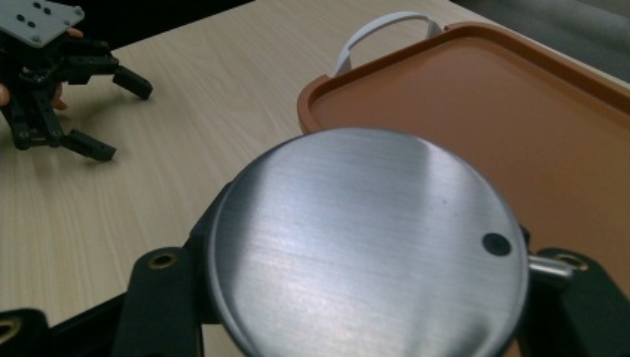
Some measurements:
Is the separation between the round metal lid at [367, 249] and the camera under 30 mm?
no

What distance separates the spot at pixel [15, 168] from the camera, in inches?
12.9 in

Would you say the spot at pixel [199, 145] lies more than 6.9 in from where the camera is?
yes

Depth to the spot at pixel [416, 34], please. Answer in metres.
0.431 m

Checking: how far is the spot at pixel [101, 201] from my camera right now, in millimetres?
295 mm

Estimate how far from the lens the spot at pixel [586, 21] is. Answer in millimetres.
1563 mm

